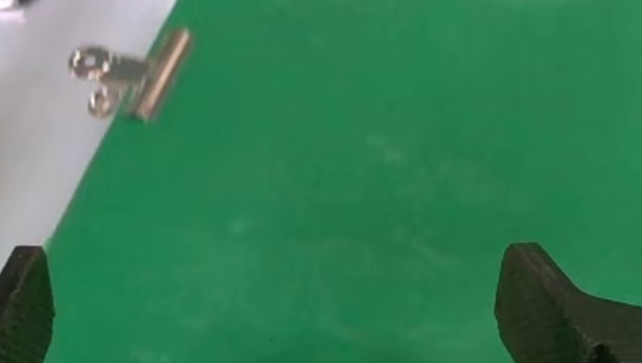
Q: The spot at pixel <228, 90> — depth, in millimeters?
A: 378 mm, roughly.
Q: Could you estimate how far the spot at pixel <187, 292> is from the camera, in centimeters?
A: 29.5 cm, roughly.
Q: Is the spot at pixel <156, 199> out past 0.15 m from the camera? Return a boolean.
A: True
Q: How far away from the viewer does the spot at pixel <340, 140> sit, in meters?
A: It's about 0.349 m away.
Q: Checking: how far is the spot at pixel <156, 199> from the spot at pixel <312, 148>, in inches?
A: That's roughly 3.1 in.
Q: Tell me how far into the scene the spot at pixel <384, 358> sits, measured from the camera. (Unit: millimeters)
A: I'd say 271 mm.
